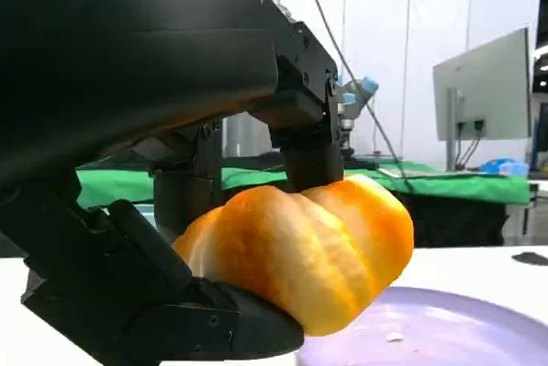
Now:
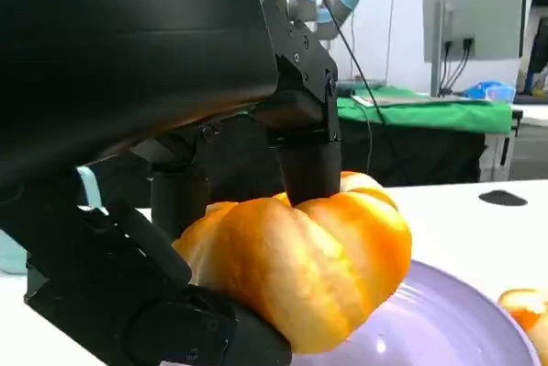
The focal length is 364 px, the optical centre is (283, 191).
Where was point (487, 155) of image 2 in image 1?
[509, 226]
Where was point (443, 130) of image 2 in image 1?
[467, 200]
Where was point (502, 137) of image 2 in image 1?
[522, 208]
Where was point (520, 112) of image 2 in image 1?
[536, 185]
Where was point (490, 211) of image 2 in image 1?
[524, 269]
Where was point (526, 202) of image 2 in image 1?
out of view
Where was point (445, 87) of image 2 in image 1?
[460, 164]
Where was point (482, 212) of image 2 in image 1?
[516, 271]
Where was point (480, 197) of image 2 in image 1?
[512, 257]
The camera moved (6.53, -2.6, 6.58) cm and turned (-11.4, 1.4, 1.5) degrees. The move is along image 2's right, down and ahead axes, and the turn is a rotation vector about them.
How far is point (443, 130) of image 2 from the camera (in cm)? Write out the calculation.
Match in image 1: (467, 200)
Lens distortion: small
Without the rotation = (467, 200) rotated by (11.4, -1.4, -1.5) degrees = (458, 122)
Parallax in x = 458 - 443 = 15 px
Pixels from centre = 458 - 283 = 175 px
Depth = (focal length * move right - pixels from centre * move ahead) / parallax = (364 * 6.53 - 175 * 6.58) / 15 = (2376.92 - 1151.5) / 15 = 1225.42 / 15 = 81.7 cm
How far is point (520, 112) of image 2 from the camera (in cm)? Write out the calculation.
Match in image 1: (536, 185)
Lens distortion: small
Without the rotation = (536, 185) rotated by (11.4, -1.4, -1.5) degrees = (528, 105)
Parallax in x = 528 - 520 = 8 px, too small to triangulate
Estimated depth ~ 83.1 cm
